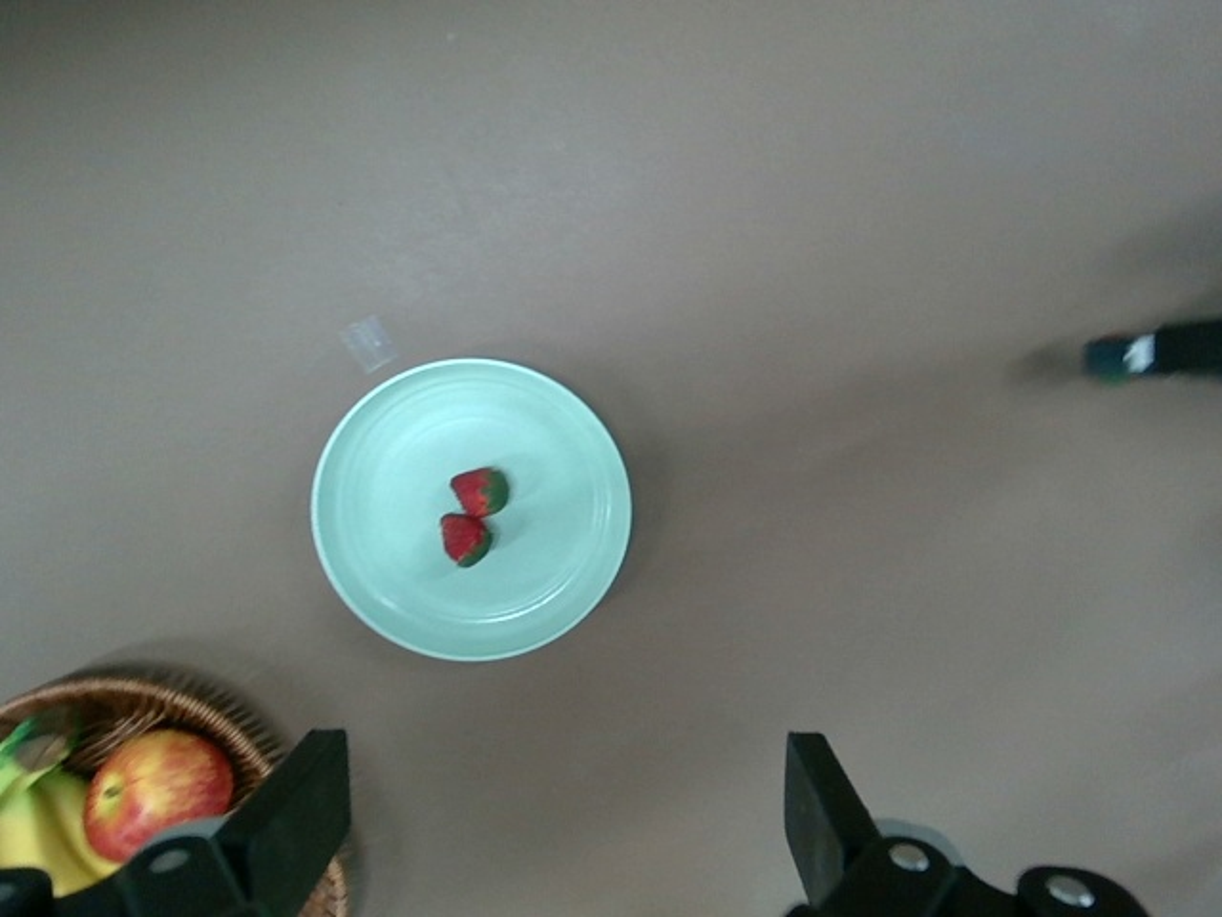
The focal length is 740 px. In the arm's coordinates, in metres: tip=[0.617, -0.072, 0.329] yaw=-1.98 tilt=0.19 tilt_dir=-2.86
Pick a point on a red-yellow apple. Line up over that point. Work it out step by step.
Red-yellow apple: pixel (159, 795)
Going straight down, the gripper lands at: (537, 445)
Gap right in the image: about -0.230 m
Gap up in the image: about -0.185 m
Image right, in the arm's axes = (cos(yaw), sin(yaw)) = (cos(-1.98), sin(-1.98)) = (-0.398, -0.917)
Image up, in the arm's axes = (-sin(yaw), cos(yaw)) = (0.917, -0.398)
Move = gap right * image right + gap up * image up = -0.230 * (-0.398, -0.917) + (-0.185) * (0.917, -0.398) = (-0.078, 0.285) m
Goal = tip + move = (0.617, -0.072) + (-0.078, 0.285) = (0.539, 0.213) m
Length of the move = sqrt((-0.078)^2 + 0.285^2) = 0.295 m
Lined up before moving (within 0.02 m)? 0.295 >= 0.02, so no
